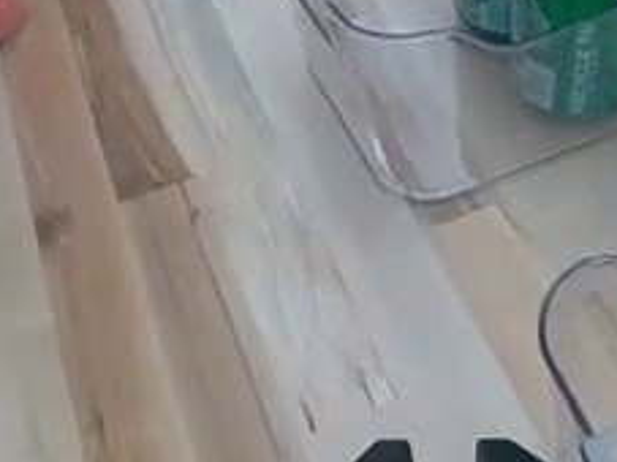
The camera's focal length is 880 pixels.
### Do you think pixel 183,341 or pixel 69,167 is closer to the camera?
Pixel 183,341.

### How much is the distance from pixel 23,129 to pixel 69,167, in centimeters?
Close to 4.7cm.

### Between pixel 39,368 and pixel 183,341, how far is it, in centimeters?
Roughly 6.6cm in a straight line.

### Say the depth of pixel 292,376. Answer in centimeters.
It's 37.6cm away.

